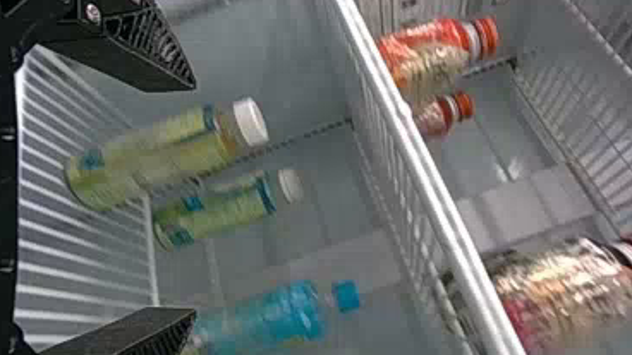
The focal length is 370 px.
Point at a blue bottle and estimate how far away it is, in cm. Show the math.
Pixel: (277, 321)
Endpoints: (255, 297), (273, 352)
Size in pixels = √((273 − 255)² + (352 − 297)²) = 58 px
Actual size ≈ 5.8 cm
Depth = focal length × actual size / size in pixels = 370 × 5.8 / 58 = 37.0 cm
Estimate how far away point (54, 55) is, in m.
0.371
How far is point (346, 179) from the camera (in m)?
0.617
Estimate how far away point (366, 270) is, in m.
0.549
